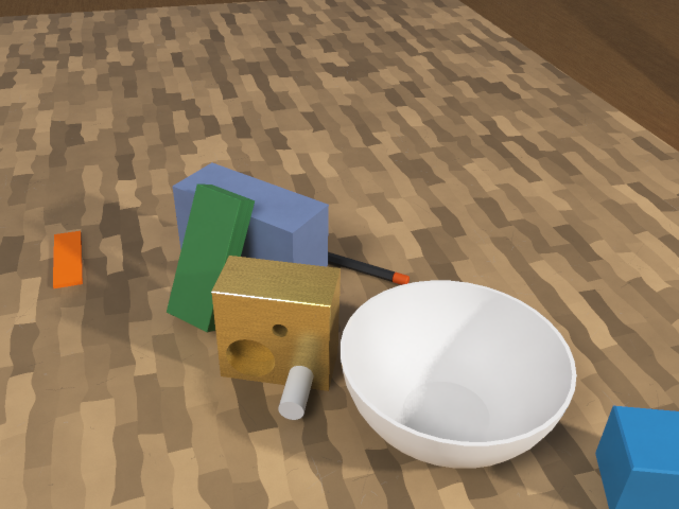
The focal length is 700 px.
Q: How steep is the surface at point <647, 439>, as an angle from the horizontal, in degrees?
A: ~0°
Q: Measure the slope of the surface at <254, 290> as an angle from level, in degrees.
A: ~0°
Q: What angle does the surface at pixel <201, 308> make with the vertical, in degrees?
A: ~28°
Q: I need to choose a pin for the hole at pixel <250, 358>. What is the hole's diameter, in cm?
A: ~4.1 centimetres
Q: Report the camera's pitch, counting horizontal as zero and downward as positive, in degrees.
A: ~36°
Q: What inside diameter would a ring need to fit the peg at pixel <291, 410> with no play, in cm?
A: ~2.0 centimetres
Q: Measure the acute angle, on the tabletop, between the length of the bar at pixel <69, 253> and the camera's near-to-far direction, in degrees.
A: ~18°
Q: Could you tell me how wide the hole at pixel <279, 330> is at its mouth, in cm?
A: ~1.3 centimetres
